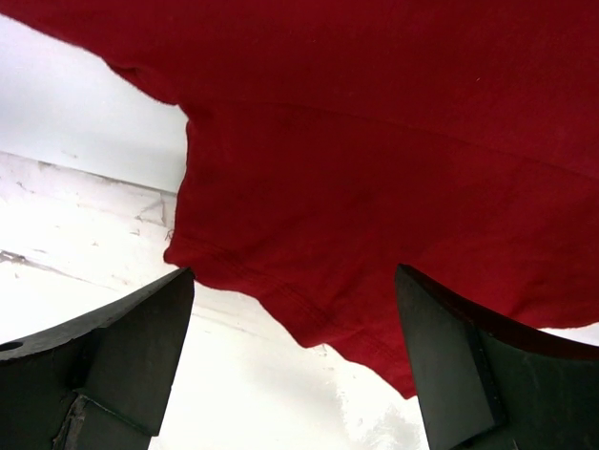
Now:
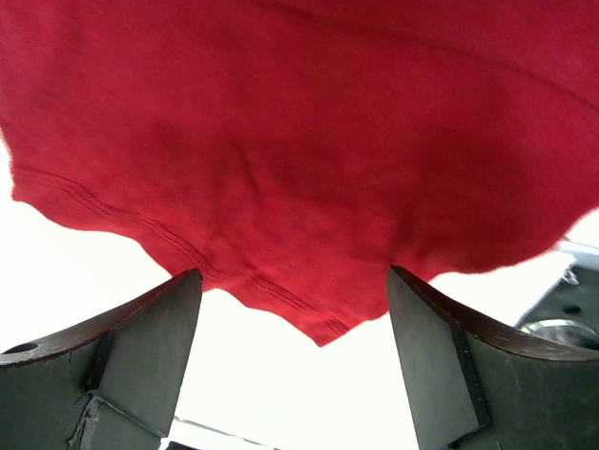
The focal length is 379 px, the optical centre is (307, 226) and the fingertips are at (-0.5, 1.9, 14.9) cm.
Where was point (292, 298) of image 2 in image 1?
[389, 351]
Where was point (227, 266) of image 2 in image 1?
[343, 322]
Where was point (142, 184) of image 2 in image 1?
[283, 253]
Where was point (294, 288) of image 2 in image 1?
[394, 342]
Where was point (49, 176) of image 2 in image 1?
[203, 243]
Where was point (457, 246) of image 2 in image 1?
[552, 305]
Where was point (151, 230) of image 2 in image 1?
[276, 290]
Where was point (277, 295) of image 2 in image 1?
[376, 349]
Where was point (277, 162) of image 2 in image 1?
[406, 238]
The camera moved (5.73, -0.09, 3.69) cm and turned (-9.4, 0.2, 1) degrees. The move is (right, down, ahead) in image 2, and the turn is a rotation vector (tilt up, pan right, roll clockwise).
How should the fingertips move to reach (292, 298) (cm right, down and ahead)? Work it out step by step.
Same point in image 1: (389, 351)
Lens distortion: small
With the camera's turn undone = (389, 351) rotated by (9.4, -0.2, -1) degrees = (386, 284)
Shift in x = 386 − 292 = 94 px
Pixels from centre = 386 − 307 = 79 px
Depth = (focal length × move right − pixels from centre × move ahead) / shift = (379 × 5.73 − 79 × 3.69) / 94 = (2171.67 − 291.51) / 94 = 1880.16 / 94 = 20.0 cm
Right of the camera = (x − centre x) × depth / focal length = (292 − 307) × 20.0 / 379 = -0.8 cm
Down from the camera = (y − centre y) × depth / focal length = (298 − 226) × 20.0 / 379 = 3.8 cm
Offset = (right, down, depth) − fingertips = (-0.8, 3.8, 20.0) − (-0.5, 1.9, 14.9) = (-0.3, 1.9, 5.1) cm
Would the fingertips close on that exact spot? no
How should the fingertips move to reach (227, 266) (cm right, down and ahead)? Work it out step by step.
Same point in image 1: (343, 322)
Lens distortion: small
With the camera's turn undone = (343, 322) rotated by (9.4, -0.2, -1) degrees = (342, 257)
Shift in x = 342 − 227 = 115 px
Pixels from centre = 342 − 307 = 35 px
Depth = (focal length × move right − pixels from centre × move ahead) / shift = (379 × 5.73 − 35 × 3.69) / 115 = (2171.67 − 129.15) / 115 = 2042.52 / 115 = 17.8 cm
Right of the camera = (x − centre x) × depth / focal length = (227 − 307) × 17.8 / 379 = -3.8 cm
Down from the camera = (y − centre y) × depth / focal length = (266 − 226) × 17.8 / 379 = 1.9 cm
Offset = (right, down, depth) − fingertips = (-3.8, 1.9, 17.8) − (-0.5, 1.9, 14.9) = (-3.3, 0.0, 2.9) cm
Would the fingertips close on that exact spot? no
